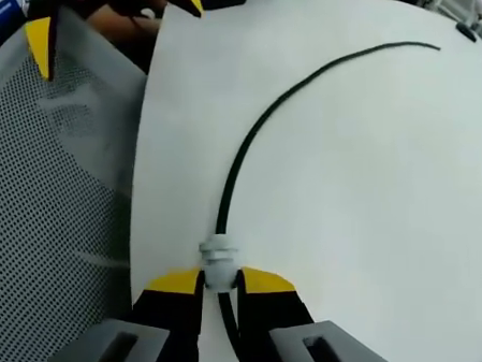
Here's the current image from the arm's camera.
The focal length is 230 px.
- How wide does the gland seen at <220, 252> measure? (in m) Just the number.
= 0.019
- What's the distance to the gland seen at <220, 252> from the camera position? (in m) Just the number.
= 0.115
